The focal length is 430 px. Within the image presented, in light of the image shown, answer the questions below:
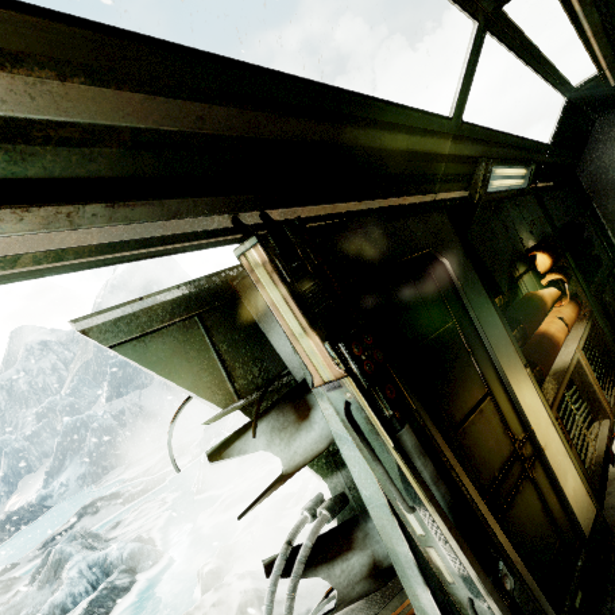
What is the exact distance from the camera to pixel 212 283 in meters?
2.33

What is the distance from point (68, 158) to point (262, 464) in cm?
1408

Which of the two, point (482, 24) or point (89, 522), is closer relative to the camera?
point (482, 24)

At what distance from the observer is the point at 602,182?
8.12 m

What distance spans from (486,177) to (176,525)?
14.6 metres

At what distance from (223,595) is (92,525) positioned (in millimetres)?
17610

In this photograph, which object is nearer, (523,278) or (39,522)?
(523,278)

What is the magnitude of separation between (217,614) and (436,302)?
13.4ft

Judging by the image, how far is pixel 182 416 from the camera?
43012 mm

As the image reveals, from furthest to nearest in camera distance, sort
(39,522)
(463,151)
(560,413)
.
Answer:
(39,522) → (560,413) → (463,151)

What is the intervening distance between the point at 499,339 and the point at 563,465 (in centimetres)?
95

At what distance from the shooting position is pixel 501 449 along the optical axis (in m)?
2.54

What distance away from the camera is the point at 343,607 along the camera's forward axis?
219 centimetres

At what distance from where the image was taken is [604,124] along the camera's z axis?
25.8 ft

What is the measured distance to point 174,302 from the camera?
2236mm

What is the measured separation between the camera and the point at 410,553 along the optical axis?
1.84 metres

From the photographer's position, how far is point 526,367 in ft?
9.95

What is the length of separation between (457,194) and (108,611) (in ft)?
34.5

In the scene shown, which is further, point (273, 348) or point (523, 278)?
point (523, 278)

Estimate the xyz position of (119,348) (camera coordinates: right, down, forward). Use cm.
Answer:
(-87, 19, 208)

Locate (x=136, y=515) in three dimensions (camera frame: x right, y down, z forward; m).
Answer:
(-6.22, 7.63, 16.61)

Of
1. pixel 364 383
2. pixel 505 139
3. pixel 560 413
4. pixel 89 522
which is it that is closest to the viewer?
pixel 364 383

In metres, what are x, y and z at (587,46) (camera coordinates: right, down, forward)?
(2.77, -2.59, 4.01)
